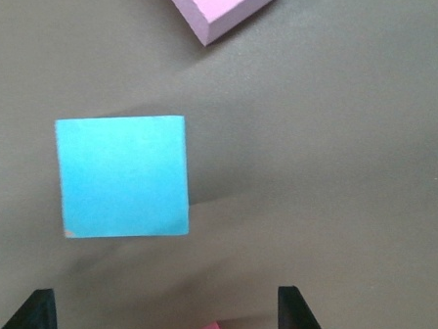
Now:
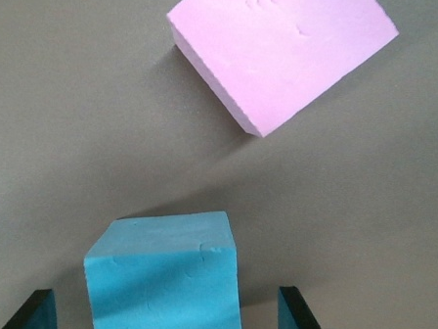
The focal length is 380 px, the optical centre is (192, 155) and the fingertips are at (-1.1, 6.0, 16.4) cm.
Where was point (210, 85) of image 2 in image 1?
out of view
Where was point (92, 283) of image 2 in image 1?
[61, 141]
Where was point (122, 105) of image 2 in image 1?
[98, 18]
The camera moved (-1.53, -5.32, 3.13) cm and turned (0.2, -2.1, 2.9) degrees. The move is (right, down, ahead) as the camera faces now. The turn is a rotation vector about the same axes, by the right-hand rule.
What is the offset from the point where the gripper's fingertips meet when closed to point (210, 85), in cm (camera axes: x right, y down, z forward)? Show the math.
Match in image 1: out of view, so can't triangulate
Depth: about 18.4 cm
Right of the camera = (x - centre x) * depth / focal length = (210 - 192) * 18.4 / 380 = 0.9 cm
Down from the camera = (y - centre y) * depth / focal length = (85 - 155) * 18.4 / 380 = -3.4 cm
Offset = (right, down, depth) - fingertips = (0.9, -3.4, 18.4) - (-1.1, 6.0, 16.4) = (2.0, -9.4, 2.0) cm
If I closed now, would that point be between the fingertips? no
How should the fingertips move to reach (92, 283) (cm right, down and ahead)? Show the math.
Match in image 1: (61, 141)
Lens distortion: small
With the camera's turn undone = (61, 141) rotated by (-0.2, 2.1, -2.9) degrees = (76, 149)
Disparity in y = 149 - 283 = -134 px
Pixels from centre = 149 - 155 = -6 px
Depth = (focal length * move down - pixels from centre * move ahead) / disparity = (380 * (-5.32) - (-6) * 3.13) / (-134) = (-2021.6 - (-18.78)) / (-134) = -2002.82 / (-134) = 14.9 cm
Right of the camera = (x - centre x) * depth / focal length = (92 - 192) * 14.9 / 380 = -3.9 cm
Down from the camera = (y - centre y) * depth / focal length = (283 - 155) * 14.9 / 380 = 5.0 cm
Offset = (right, down, depth) - fingertips = (-3.9, 5.0, 14.9) - (-1.1, 6.0, 16.4) = (-2.8, -1.0, -1.5) cm
If I closed now, would that point be between the fingertips? maybe
